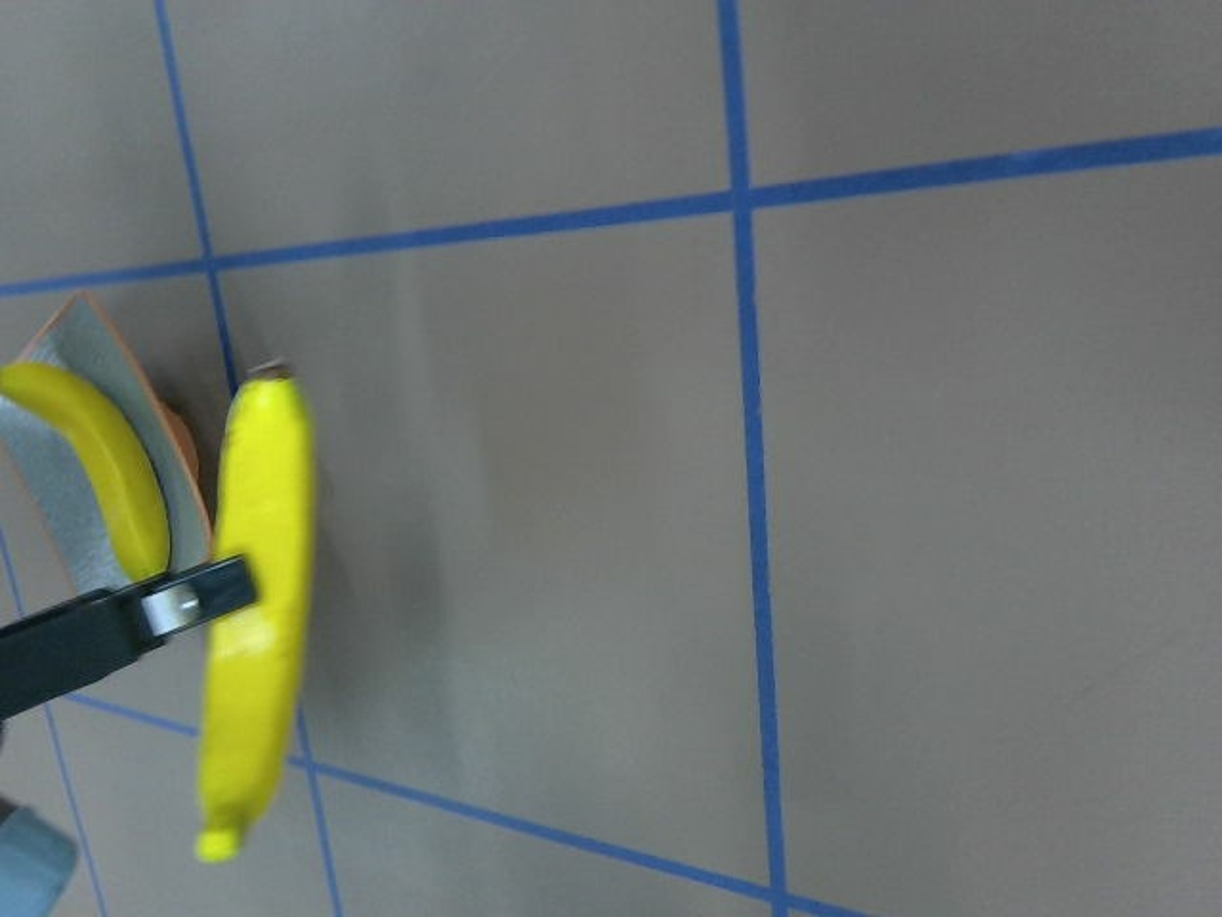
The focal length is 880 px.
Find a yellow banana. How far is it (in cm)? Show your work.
Location: (52, 392)
Endpoints: (33, 363), (168, 557)
Apparent span = √((168 - 33)² + (557 - 363)²) = 236 px
True span ≈ 17.2 cm
Depth = focal length × true span / apparent span = 880 × 17.2 / 236 = 64.1 cm
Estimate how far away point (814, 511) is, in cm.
45.0
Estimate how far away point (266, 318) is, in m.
0.610
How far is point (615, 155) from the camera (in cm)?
45.3
